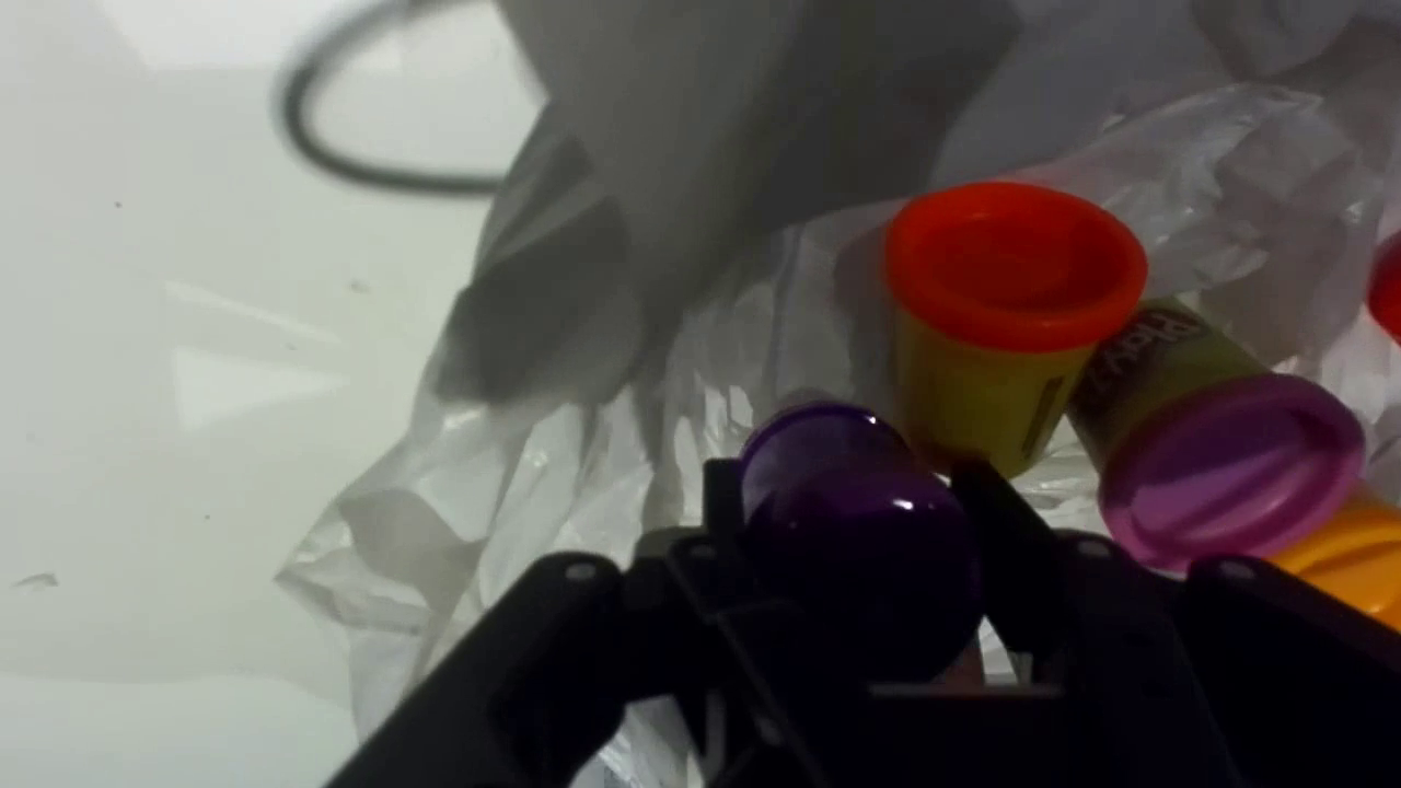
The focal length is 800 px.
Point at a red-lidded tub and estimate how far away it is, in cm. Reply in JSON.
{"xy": [1012, 327], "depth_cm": 14.5}
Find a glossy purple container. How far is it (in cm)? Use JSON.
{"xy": [866, 547], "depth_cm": 13.9}
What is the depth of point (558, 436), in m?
0.20
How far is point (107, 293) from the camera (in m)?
0.20
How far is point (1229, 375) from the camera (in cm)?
16.0
